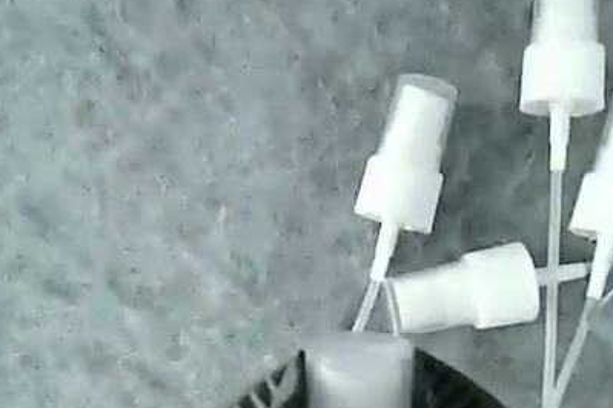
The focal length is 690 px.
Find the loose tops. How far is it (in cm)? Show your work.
Position in the image: (469, 289)
Endpoints: (395, 309), (536, 279)
Span in the image = sqrt((536 - 395)^2 + (309 - 279)^2) = 144 px
Real span: about 3.8 cm
Distance from the camera = focal length * real span / span in the image = 690 * 3.8 / 144 = 18.2 cm
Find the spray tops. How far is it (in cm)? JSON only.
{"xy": [407, 175], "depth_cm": 18.3}
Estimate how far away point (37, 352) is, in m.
0.214
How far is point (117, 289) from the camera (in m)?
0.209
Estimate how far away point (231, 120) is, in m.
0.203
